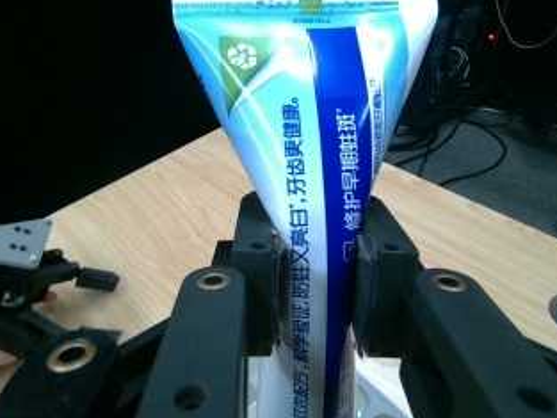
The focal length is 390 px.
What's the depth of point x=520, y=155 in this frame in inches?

60.3 inches.

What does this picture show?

A black gripper is holding a blue and white tube printed with Chinese text, with a light wooden table behind it.

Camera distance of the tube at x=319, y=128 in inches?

3.2 inches.

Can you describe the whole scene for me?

Two black gripper fingers are closed around an item with Chinese writing and a green patch bearing a white recycling-style symbol. Behind it is a light wooden surface, with another black mechanical device at the left edge. The background is dark, with some cables on the floor at the upper right.

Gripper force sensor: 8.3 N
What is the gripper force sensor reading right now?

8.3 N

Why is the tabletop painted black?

It isn't black; the tabletop is a light wood colour.

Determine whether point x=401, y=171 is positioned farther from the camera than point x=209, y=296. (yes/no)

Yes.

